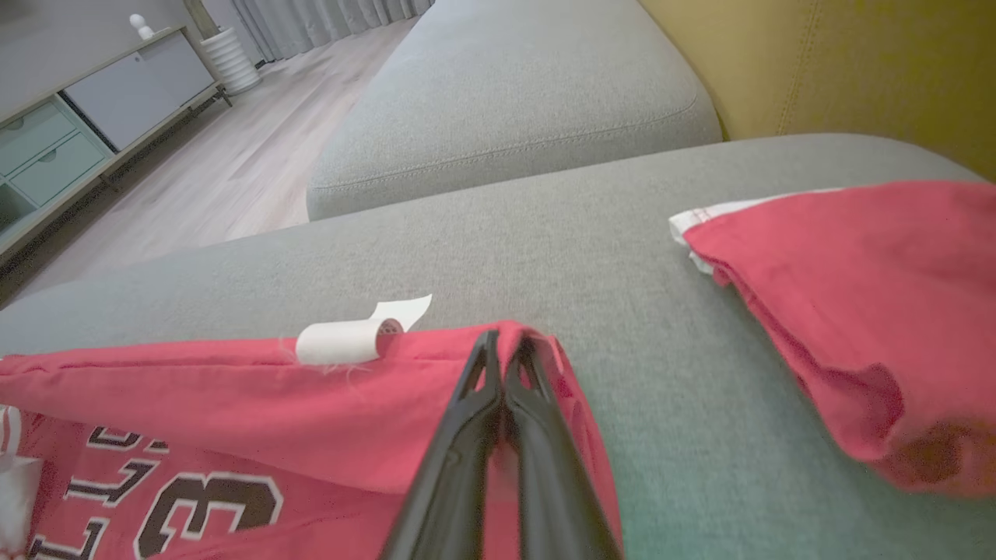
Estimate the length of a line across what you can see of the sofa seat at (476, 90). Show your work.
Actual span: about 49.0 cm
Opposite edges: (347, 116), (677, 51)
Apparent span = sqrt((677 - 347)^2 + (116 - 51)^2) = 336 px
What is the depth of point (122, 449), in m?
0.206
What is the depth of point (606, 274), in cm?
21.9
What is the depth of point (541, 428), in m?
0.071
